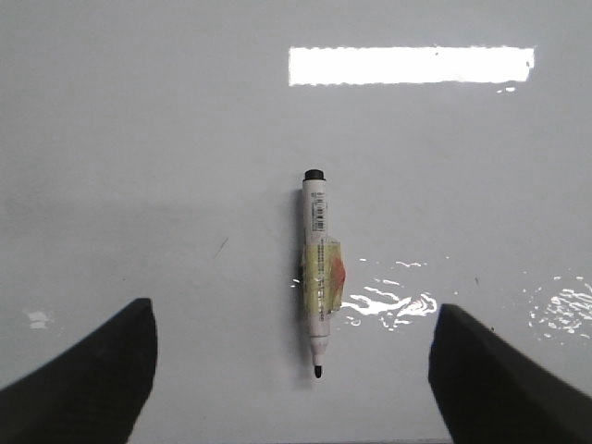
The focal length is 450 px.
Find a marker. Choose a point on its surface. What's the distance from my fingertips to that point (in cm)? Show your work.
Where the fingertips would meet: pixel (295, 333), depth ≈ 11.6 cm
Marker: pixel (324, 265), depth ≈ 28.8 cm
Forward = object depth - fingertip depth = 28.8 - 11.6 = 17.2 cm
Right of the fingertips ≈ 1.8 cm
Down from the fingertips ≈ 0.6 cm
Total distance = √(forward² + right² + down²) = √(17.2² + 1.8² + 0.6²) = 17.3 cm
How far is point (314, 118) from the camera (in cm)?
32.8
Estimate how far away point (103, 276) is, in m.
0.30
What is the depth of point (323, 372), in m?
0.31
